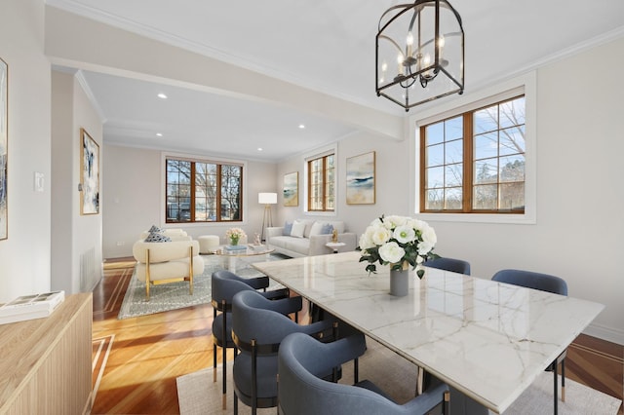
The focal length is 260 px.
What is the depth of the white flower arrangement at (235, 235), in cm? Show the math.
Edges: (226, 236), (247, 236)
Actual span: about 38.0 cm
Span in pixels = 247 - 226 = 21 px
Distance from the camera = focal length * actual span / span in pixels = 260 * 38.0 / 21 = 470.5 cm
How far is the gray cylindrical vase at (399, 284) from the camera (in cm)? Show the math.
Edges: (399, 269), (399, 297)
Actual span: about 14.2 cm
Span in pixels = 297 - 269 = 28 px
Distance from the camera = focal length * actual span / span in pixels = 260 * 14.2 / 28 = 131.9 cm
